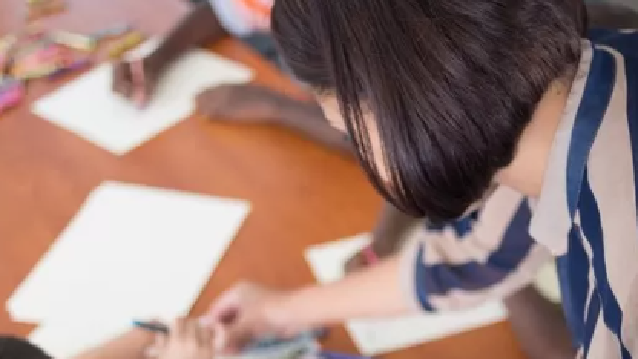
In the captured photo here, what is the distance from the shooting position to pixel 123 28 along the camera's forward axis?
198 cm

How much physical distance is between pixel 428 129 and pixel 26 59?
1354 mm

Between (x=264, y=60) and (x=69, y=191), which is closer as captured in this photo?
(x=69, y=191)

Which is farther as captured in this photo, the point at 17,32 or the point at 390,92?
the point at 17,32

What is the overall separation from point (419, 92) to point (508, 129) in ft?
0.30

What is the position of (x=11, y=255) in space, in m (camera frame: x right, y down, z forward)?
(-0.48, 0.12, 1.42)

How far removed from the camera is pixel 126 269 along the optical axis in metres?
1.39

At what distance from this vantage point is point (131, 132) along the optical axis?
65.9 inches

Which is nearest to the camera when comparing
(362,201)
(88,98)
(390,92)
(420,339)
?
(390,92)

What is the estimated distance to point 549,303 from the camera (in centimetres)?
124

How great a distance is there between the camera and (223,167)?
159 cm

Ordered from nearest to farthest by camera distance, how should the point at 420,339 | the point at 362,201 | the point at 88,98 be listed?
the point at 420,339 < the point at 362,201 < the point at 88,98

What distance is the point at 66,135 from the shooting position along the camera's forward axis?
1673mm

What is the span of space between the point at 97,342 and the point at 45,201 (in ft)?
1.13

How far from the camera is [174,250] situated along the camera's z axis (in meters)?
1.42

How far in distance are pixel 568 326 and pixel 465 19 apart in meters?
0.56

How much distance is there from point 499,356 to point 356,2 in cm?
67

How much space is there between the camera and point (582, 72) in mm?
802

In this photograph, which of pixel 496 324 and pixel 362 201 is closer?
pixel 496 324

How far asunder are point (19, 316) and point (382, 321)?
53 centimetres

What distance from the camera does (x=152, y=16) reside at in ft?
6.66

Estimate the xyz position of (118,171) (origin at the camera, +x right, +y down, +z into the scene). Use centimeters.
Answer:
(-35, -1, 158)

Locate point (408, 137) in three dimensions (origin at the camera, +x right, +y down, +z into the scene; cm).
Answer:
(7, -3, 73)
